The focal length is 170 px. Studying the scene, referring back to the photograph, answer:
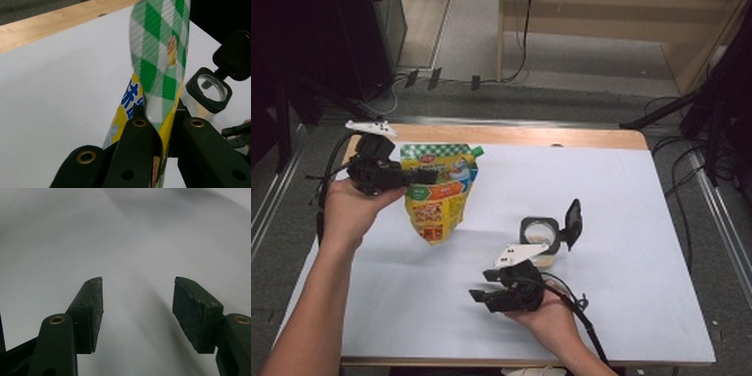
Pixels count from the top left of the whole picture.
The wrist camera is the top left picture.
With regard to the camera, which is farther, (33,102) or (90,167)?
(33,102)

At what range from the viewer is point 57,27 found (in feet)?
1.29

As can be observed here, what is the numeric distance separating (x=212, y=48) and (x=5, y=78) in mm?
512

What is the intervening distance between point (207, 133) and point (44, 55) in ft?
1.08

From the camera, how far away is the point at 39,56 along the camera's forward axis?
1.058 feet

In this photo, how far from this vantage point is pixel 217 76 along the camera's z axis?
30.1 centimetres

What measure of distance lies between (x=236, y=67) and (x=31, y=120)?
0.34 m

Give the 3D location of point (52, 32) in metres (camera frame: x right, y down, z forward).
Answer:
(-0.157, -0.134, 0.384)

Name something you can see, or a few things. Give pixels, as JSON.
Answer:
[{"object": "clear container", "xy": [208, 88]}, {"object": "pouch", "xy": [162, 50]}]

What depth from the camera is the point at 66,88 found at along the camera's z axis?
0.30 m

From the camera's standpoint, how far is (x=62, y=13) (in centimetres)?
42.5

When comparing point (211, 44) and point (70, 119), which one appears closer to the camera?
point (70, 119)

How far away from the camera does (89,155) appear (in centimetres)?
6.2

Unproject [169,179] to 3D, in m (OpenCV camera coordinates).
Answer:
(0.069, 0.136, 0.264)

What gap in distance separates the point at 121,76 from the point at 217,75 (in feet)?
0.60

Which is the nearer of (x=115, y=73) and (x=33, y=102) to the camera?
(x=33, y=102)

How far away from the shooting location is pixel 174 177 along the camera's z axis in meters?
0.27

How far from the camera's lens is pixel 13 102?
0.27 metres
